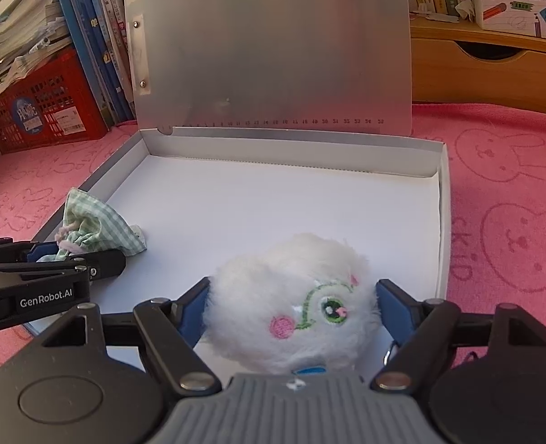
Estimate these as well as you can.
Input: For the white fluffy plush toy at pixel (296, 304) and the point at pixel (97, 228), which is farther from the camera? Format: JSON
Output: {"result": "point at pixel (97, 228)"}
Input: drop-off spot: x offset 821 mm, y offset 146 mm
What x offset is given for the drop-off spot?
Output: The x offset for the drop-off spot is 821 mm.
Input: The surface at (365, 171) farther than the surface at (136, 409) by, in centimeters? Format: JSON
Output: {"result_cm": 19.7}
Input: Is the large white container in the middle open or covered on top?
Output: Open on top
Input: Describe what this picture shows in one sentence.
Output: Black gripper fingers are positioned over a fluffy white plush toy in a shallow white tray, which sits on a pink surface with a metal panel behind it.
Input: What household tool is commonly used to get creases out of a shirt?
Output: An iron
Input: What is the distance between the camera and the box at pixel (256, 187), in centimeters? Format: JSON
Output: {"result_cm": 26.6}
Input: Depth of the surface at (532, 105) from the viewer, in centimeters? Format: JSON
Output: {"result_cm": 25.0}
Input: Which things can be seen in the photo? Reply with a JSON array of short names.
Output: ["white fluffy plush toy", "white tray", "black gripper", "crumpled checked cloth item", "grey metal panel", "red basket", "wooden drawer", "pink surface"]
